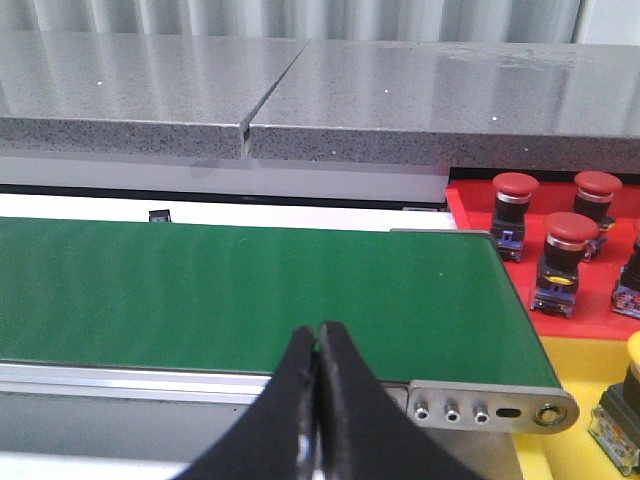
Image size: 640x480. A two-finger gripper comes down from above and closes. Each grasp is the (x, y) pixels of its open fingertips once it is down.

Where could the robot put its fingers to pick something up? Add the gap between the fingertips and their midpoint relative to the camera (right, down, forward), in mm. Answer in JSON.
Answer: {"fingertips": [[521, 248], [605, 269]], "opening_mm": 59, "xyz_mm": [187, 23, 378]}

